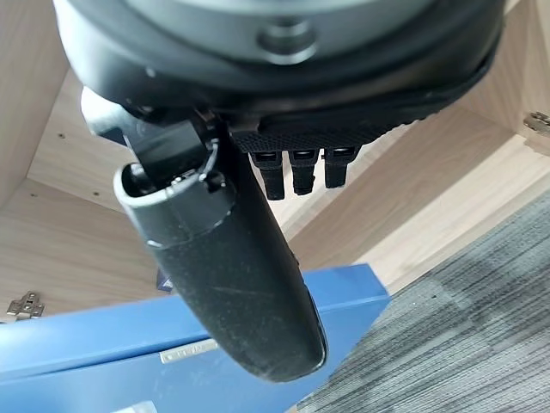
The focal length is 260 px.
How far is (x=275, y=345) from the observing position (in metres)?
0.074

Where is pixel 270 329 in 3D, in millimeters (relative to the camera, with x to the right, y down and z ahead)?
(-1, 32, 72)

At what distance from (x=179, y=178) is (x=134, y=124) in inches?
0.59

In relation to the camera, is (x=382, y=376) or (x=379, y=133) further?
(x=382, y=376)

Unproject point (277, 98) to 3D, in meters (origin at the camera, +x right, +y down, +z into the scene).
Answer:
(0.001, -0.023, 0.052)

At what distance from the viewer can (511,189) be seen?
1.514 ft

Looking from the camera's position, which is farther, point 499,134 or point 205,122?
point 499,134

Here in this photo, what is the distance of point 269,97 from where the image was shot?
0.051m

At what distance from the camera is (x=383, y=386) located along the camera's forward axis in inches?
24.07

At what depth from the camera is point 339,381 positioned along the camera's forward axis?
694 millimetres

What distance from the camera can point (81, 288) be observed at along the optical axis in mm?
479

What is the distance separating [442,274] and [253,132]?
0.660m

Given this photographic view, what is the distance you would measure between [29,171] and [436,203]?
2.767ft

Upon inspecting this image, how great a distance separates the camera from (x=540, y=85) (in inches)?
13.10

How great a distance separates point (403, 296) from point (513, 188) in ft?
1.036

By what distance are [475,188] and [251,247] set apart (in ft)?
1.960

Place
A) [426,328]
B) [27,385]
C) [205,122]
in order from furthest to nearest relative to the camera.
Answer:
[426,328]
[27,385]
[205,122]

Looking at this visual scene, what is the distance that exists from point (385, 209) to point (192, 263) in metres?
0.619

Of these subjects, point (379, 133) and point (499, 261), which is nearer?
point (379, 133)

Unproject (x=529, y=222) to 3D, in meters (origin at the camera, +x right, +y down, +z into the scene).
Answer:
(0.497, 0.015, 0.499)

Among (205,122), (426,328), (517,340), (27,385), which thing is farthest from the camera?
(426,328)

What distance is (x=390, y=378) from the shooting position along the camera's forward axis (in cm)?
60.6

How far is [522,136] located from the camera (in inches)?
17.96
